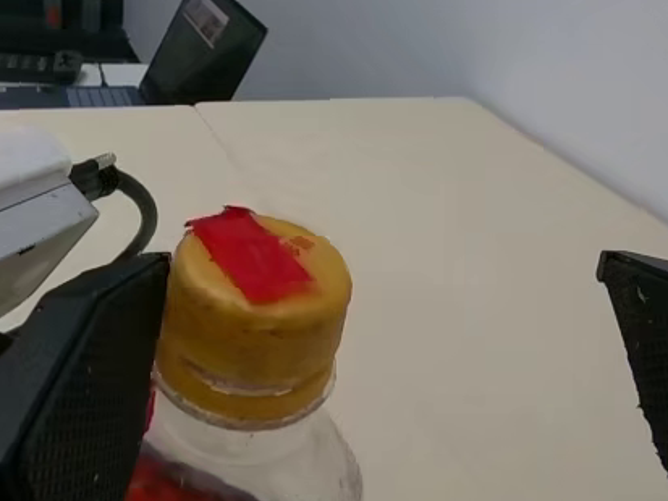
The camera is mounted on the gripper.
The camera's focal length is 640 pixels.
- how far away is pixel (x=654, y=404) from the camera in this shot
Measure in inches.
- About 3.5 in.
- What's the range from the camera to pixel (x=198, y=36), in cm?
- About 89.9 cm.
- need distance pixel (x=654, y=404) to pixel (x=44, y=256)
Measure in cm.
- About 11.6 cm.
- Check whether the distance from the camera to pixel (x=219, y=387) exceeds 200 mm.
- No.
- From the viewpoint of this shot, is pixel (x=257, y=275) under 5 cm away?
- No.
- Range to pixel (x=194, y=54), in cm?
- About 89.8 cm.
